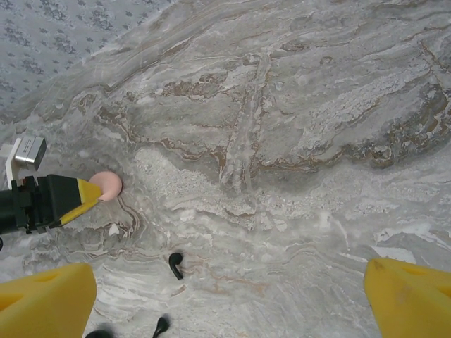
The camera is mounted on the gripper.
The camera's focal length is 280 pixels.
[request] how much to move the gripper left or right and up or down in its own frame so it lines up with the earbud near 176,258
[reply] Left: 64 mm and down: 176 mm.
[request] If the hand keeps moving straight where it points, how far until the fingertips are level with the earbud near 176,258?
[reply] Around 188 mm.
